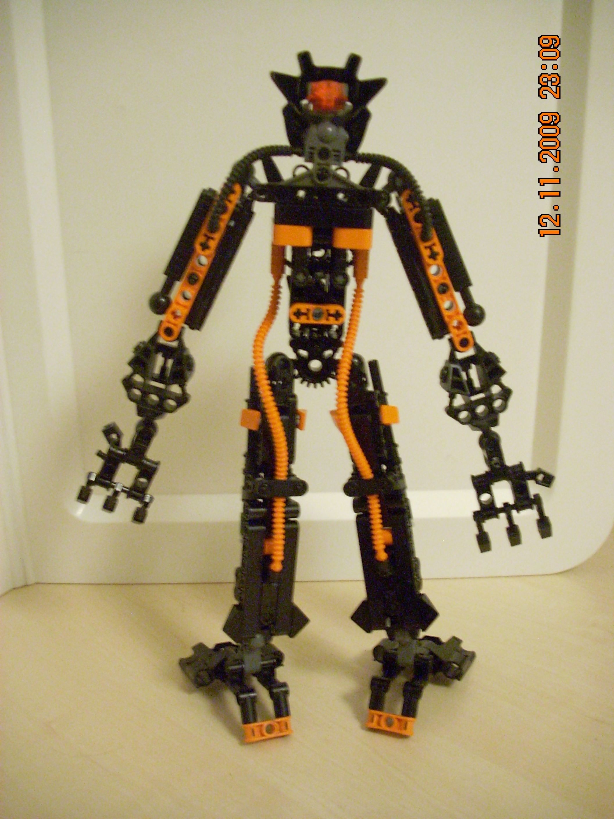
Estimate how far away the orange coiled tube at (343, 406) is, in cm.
37.5
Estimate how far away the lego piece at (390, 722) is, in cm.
43.4
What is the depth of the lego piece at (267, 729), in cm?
43.4
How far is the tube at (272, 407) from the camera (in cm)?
37.5
